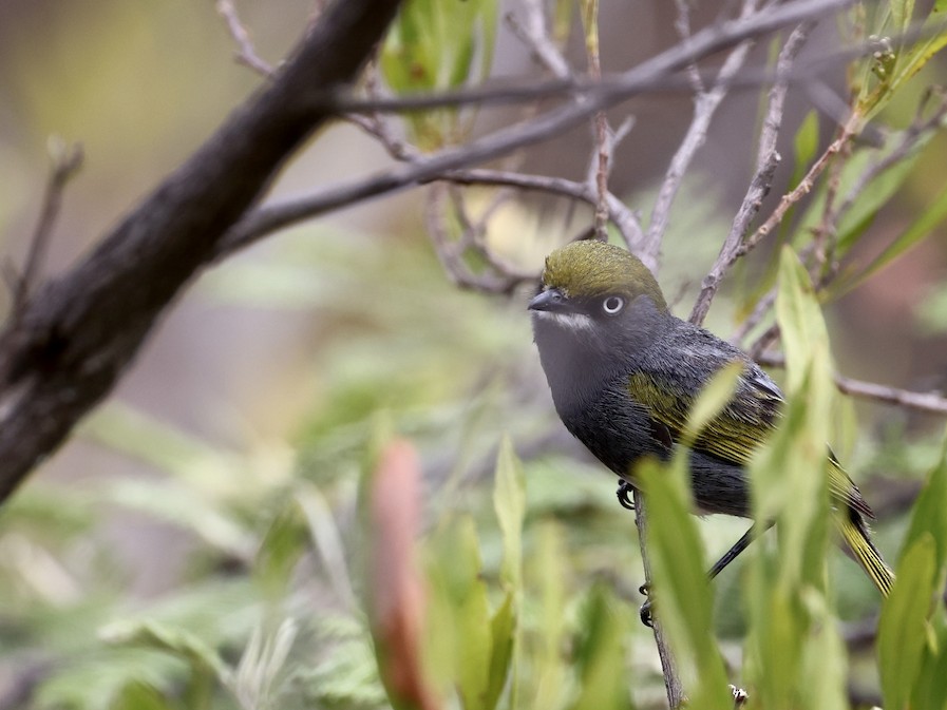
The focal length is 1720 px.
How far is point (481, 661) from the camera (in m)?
0.243
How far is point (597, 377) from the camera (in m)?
0.367
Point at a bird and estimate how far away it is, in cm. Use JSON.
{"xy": [658, 391], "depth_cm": 36.6}
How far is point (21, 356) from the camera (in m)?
0.322
